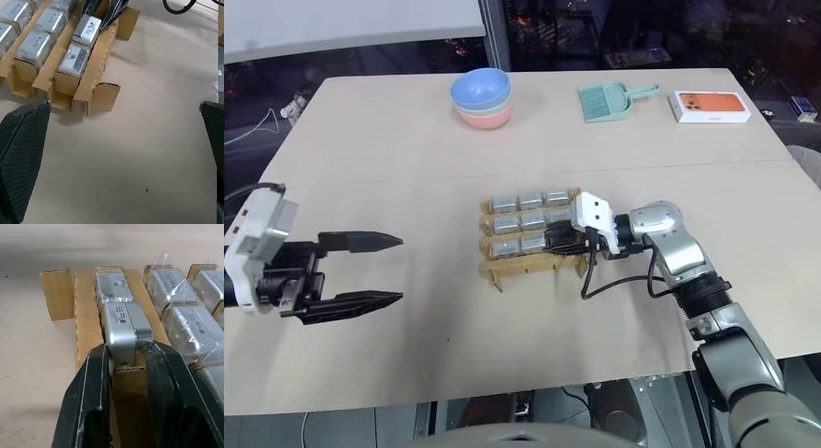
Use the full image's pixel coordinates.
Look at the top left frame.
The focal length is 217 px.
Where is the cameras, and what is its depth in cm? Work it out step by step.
Location: (41, 28)
Opposite edges: (42, 14), (63, 27)
Apparent span = √((63 − 42)² + (27 − 14)²) = 25 px
Real span ≈ 2.9 cm
Depth = focal length × real span / apparent span = 217 × 2.9 / 25 = 25.2 cm
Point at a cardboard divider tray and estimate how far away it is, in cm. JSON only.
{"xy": [96, 73], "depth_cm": 23.5}
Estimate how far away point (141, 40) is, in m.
0.336
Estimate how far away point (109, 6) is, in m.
0.293
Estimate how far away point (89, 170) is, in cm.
21.0
